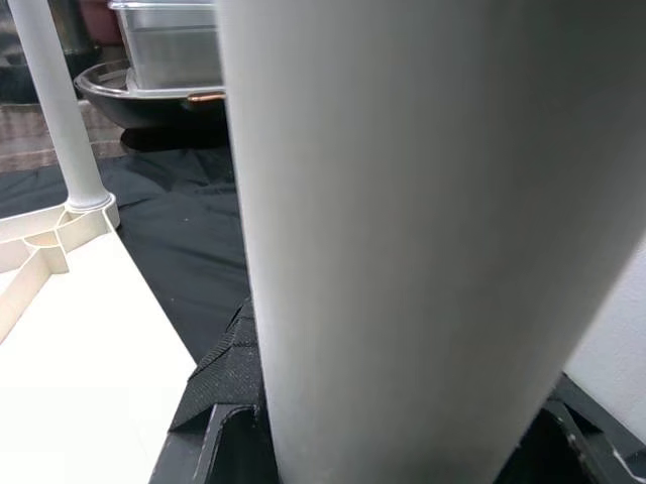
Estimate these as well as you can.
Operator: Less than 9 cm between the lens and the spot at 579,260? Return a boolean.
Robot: true
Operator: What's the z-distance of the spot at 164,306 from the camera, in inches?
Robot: 14.1 in from the camera.
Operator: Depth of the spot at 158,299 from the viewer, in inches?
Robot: It's 14.3 in away.
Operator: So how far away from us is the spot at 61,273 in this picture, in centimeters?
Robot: Somewhere near 39.1 cm.
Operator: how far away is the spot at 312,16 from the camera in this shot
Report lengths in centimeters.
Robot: 3.6 cm from the camera.
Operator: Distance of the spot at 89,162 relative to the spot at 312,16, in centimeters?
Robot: Roughly 47.9 cm.
